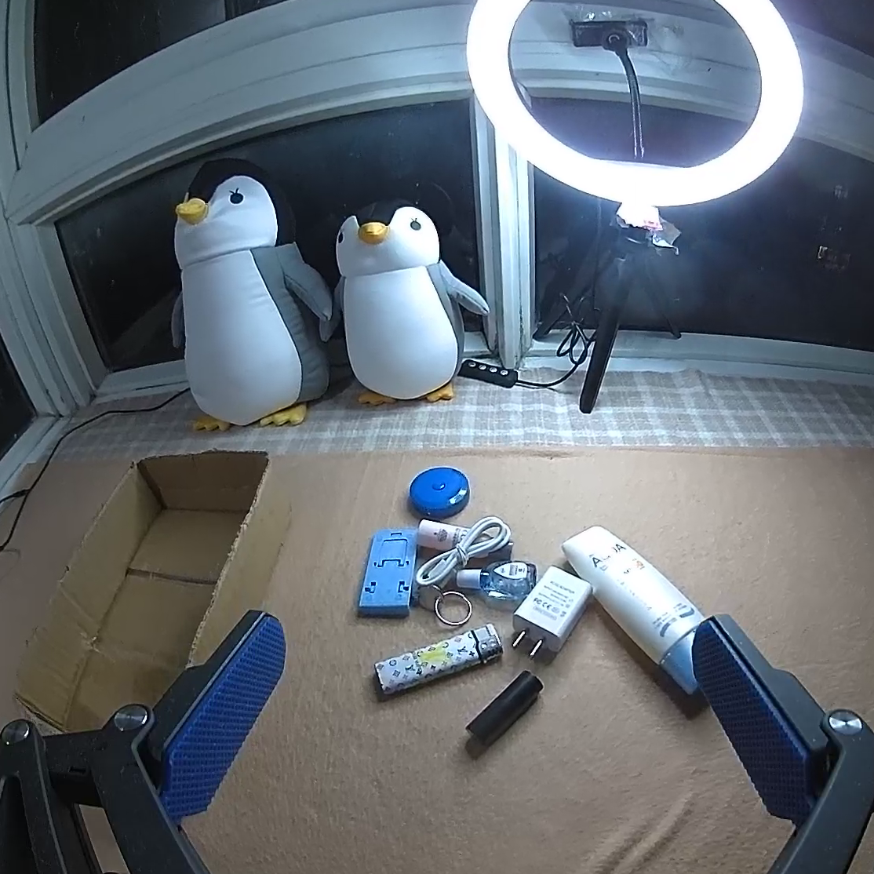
Which of the blue cap seen at x=679, y=662 or the black cylinder seen at x=506, y=707 would a right-to-left scan of the image pass over second? the black cylinder
The blue cap seen at x=679, y=662 would fall on which page of a book spread, right or left, if the image is printed mirrored? left
